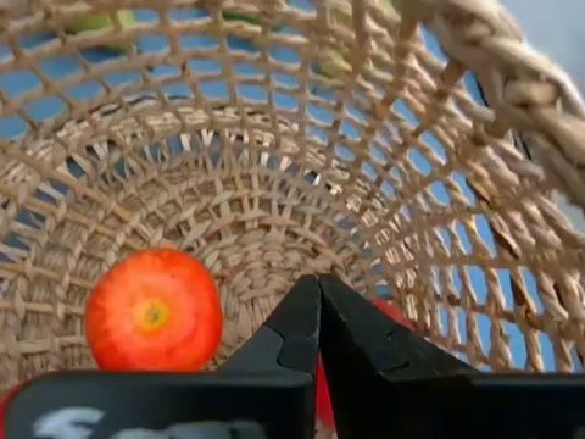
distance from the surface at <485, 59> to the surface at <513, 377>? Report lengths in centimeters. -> 11.4 centimeters
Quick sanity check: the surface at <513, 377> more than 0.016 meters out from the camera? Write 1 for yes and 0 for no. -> 1
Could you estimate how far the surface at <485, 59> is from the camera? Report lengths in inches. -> 4.8 inches
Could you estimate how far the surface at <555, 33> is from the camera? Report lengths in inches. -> 80.5 inches
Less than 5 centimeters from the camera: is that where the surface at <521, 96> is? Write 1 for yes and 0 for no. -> 0
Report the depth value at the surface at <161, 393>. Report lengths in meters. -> 0.035 meters
